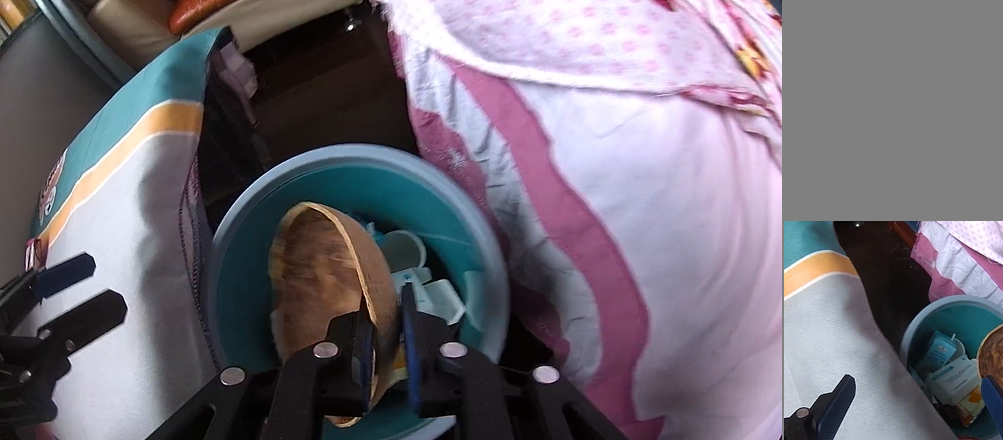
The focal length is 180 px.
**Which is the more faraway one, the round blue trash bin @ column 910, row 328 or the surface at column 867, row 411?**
round blue trash bin @ column 910, row 328

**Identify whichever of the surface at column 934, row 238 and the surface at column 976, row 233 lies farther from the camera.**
surface at column 934, row 238

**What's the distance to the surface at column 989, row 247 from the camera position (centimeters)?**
28.6

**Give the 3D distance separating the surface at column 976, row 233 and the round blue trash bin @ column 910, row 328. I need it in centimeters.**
25.0

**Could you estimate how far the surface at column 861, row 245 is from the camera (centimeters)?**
94.2

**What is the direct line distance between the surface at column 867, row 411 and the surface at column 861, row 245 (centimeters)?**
99.6

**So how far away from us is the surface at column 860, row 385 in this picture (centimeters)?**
15.4

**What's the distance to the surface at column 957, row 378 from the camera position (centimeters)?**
30.4

